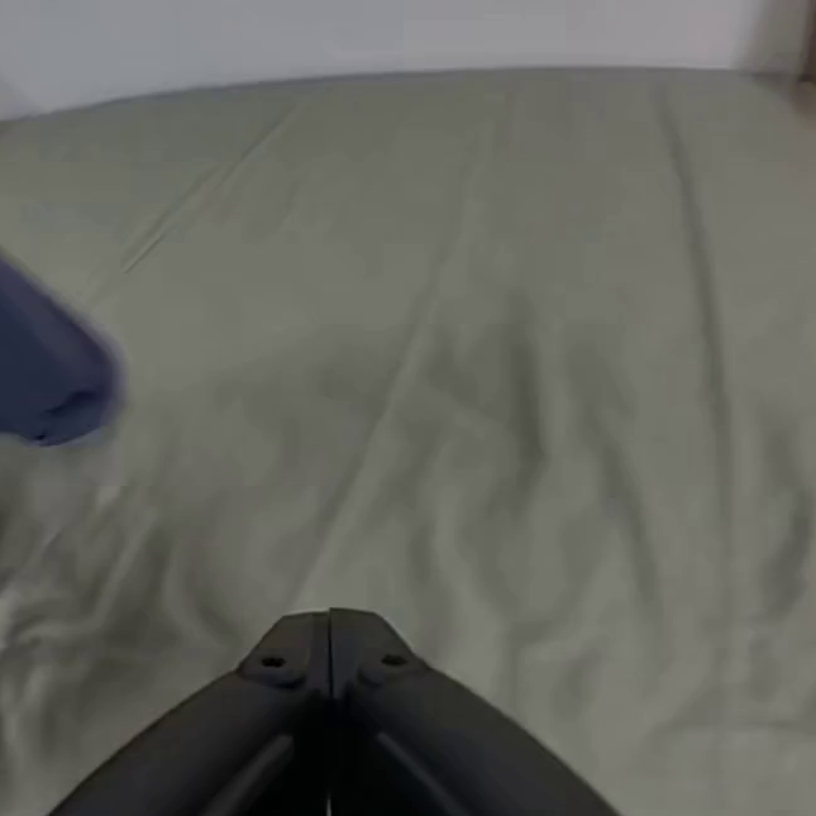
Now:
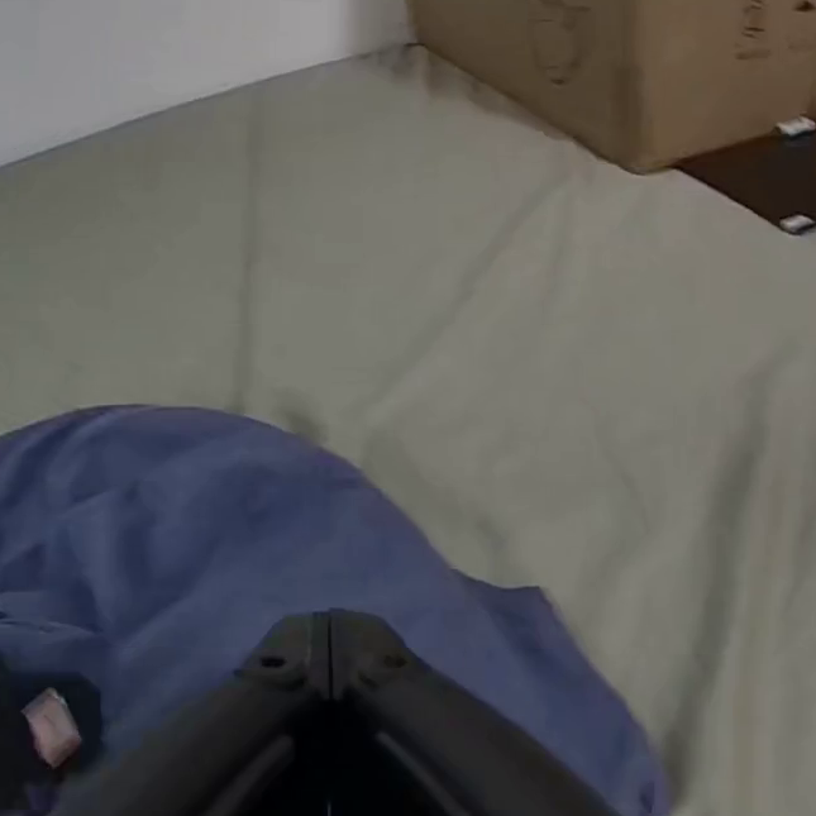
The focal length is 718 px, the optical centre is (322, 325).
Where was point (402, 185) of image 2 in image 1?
out of view
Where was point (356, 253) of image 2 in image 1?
[804, 279]
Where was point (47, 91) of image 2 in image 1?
[440, 12]
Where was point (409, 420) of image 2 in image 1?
out of view
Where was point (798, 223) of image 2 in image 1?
out of view
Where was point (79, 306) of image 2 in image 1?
[509, 244]
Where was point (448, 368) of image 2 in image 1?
out of view
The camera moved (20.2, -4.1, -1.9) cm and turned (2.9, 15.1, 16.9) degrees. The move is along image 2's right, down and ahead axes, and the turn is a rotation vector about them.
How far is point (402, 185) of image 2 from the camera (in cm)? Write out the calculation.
Match in image 1: out of view, so can't triangulate
Depth by eye ≈ 70.7 cm
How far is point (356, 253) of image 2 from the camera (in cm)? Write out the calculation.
Match in image 1: (804, 279)
Lens distortion: too large to triangulate
Depth by eye ≈ 61.9 cm
